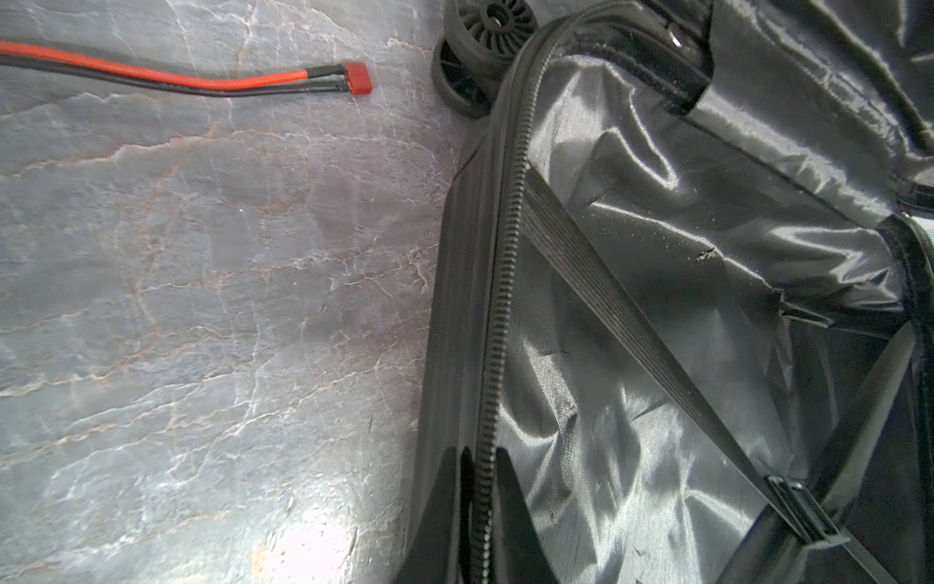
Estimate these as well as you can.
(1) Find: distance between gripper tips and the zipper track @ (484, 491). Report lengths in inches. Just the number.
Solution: 1.0
